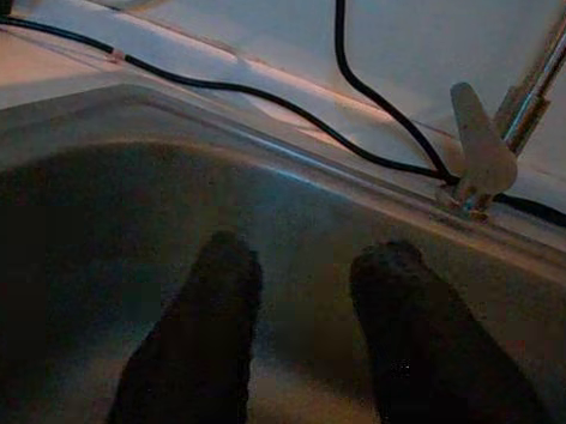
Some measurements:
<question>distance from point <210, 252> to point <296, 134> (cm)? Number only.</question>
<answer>27.6</answer>
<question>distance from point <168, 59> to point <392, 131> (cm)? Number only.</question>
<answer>18.7</answer>
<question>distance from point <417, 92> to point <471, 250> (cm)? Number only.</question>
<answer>13.5</answer>
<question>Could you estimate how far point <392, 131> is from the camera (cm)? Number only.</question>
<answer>37.0</answer>
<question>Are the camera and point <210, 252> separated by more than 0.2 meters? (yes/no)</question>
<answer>no</answer>
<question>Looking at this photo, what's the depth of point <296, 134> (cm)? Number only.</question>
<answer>36.1</answer>
